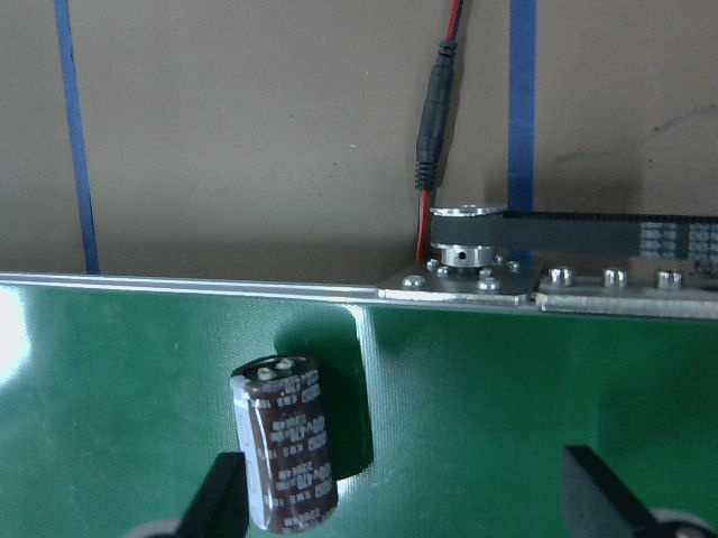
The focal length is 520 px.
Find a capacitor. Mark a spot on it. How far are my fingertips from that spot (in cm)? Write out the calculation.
Where the fingertips would meet: pixel (400, 460), depth: about 16.0 cm
Capacitor: pixel (275, 389), depth: about 16.5 cm
Ahead = object depth - fingertip depth = 16.5 - 16.0 = 0.5 cm
Right of the fingertips: about -4.0 cm
Down from the fingertips: about -2.0 cm
Distance = sqrt(ahead^2 + right^2 + down^2) = sqrt(0.5^2 + (-4.0)^2 + (-2.0)^2) = 4.5 cm
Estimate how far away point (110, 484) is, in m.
0.236
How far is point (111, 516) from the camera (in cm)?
23.9
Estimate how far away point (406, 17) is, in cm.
21.8
